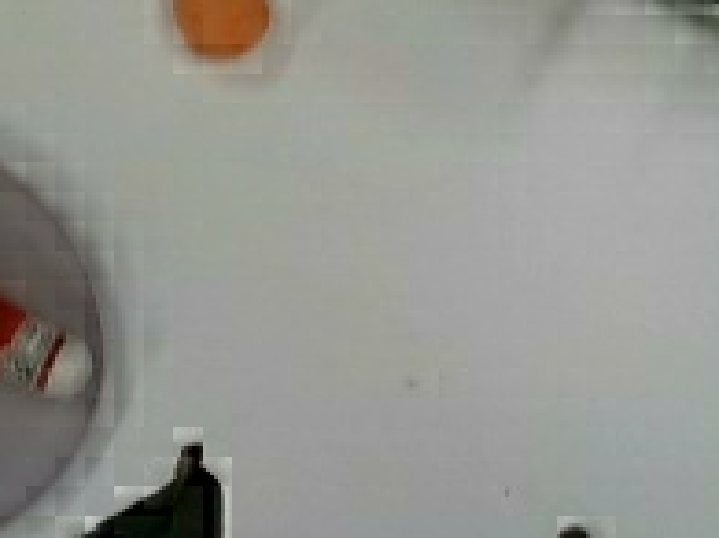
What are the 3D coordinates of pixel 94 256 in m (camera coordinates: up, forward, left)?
(0.007, 0.580, 0.136)

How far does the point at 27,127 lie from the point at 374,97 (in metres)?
0.180

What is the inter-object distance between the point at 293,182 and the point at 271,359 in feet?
0.302

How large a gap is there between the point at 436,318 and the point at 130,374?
160 millimetres

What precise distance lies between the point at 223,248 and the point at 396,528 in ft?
0.553

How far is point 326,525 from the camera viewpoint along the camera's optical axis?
579 mm

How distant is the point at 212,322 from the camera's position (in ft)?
1.907

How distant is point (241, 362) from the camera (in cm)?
58.0

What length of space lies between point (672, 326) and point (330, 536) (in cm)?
20.6

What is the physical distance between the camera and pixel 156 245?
1.905 feet

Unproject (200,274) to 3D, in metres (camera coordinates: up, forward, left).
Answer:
(-0.003, 0.582, 0.081)

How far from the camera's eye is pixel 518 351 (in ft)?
1.946

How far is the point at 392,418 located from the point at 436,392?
0.026 m

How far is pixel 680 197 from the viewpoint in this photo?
605 millimetres

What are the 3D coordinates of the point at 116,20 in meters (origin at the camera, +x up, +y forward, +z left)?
(0.129, 0.585, 0.125)

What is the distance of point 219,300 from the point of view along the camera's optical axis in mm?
582

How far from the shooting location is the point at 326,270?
1.928ft

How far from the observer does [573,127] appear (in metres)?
0.603
